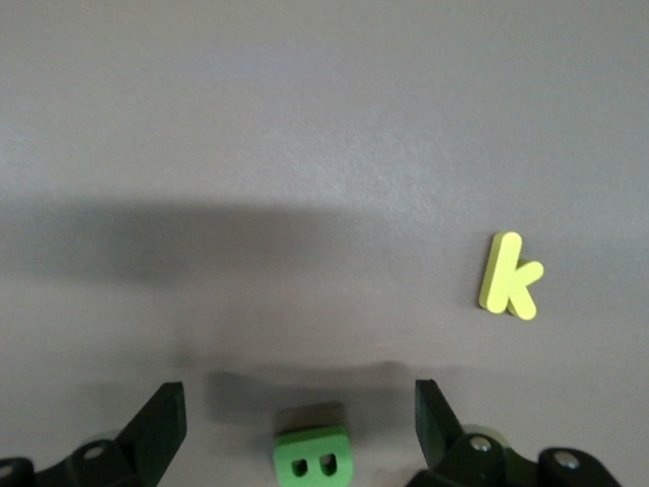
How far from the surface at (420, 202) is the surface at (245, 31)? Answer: approx. 9.4 cm
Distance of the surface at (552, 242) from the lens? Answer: approx. 16.4 cm
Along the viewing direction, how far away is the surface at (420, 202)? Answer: approx. 15.8 cm
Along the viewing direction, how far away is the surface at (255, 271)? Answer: approx. 15.5 cm
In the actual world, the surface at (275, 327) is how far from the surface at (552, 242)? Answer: approx. 12.1 cm
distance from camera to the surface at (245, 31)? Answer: approx. 14.7 cm
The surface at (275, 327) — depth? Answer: approx. 15.8 cm
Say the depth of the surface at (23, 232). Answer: approx. 14.7 cm
